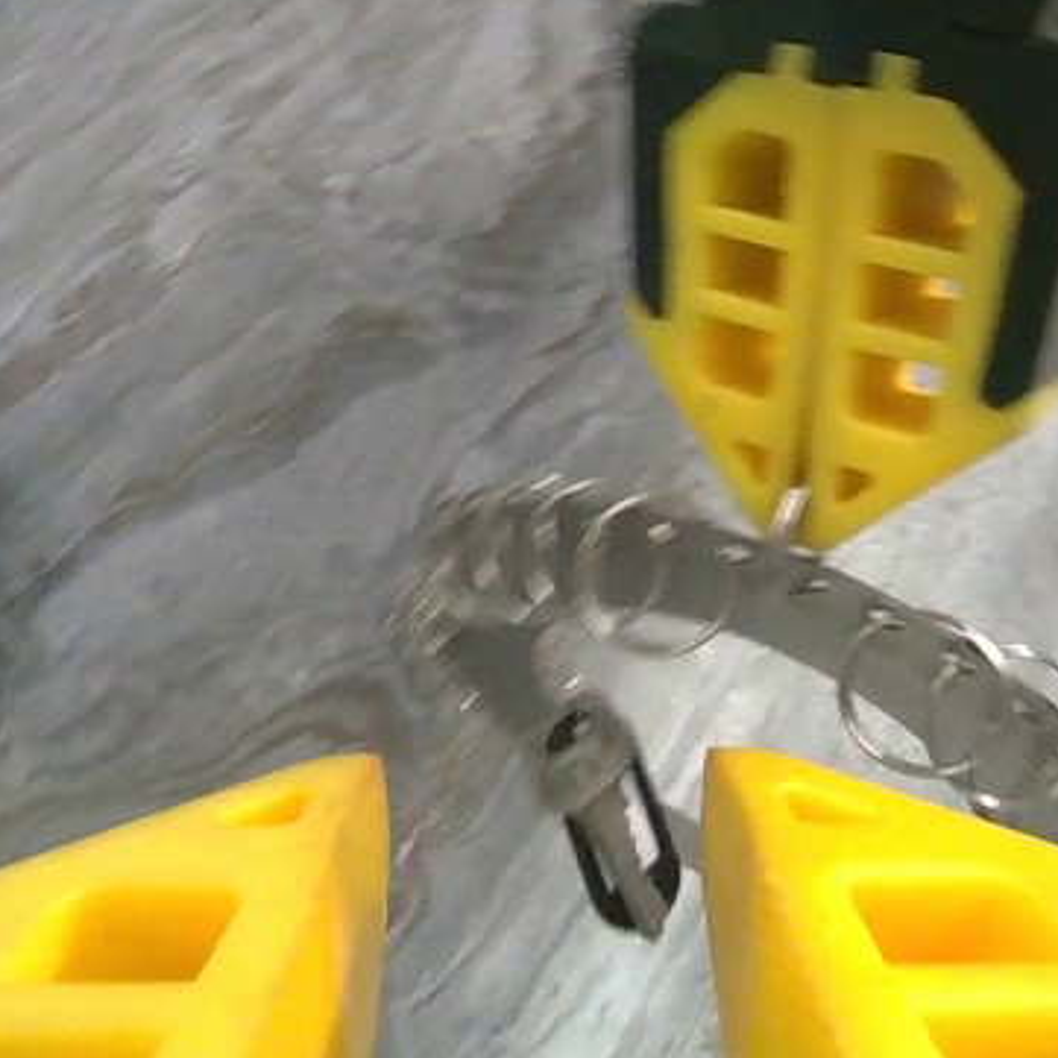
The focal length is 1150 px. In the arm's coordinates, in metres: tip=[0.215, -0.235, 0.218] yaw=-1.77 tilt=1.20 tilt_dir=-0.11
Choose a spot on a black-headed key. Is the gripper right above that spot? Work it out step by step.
Black-headed key: pixel (611, 810)
Going straight down, the gripper lands: below the image
Gap right in the image ≈ -0.016 m
Gap up in the image ≈ 0.056 m
Image right, in the arm's axes = (cos(yaw), sin(yaw)) = (cos(-1.77), sin(-1.77)) = (-0.198, -0.980)
Image up, in the arm's axes = (-sin(yaw), cos(yaw)) = (0.980, -0.198)
Move = gap right · image right + gap up · image up = -0.016 · (-0.198, -0.980) + 0.056 · (0.980, -0.198) = (0.058, 0.005) m
New position = tip + move = (0.215, -0.235) + (0.058, 0.005) = (0.273, -0.230) m
Length of the move = √(0.058² + 0.005²) = 0.058 m
Lined up (within 0.02 m)? 0.058 ≥ 0.02, so no
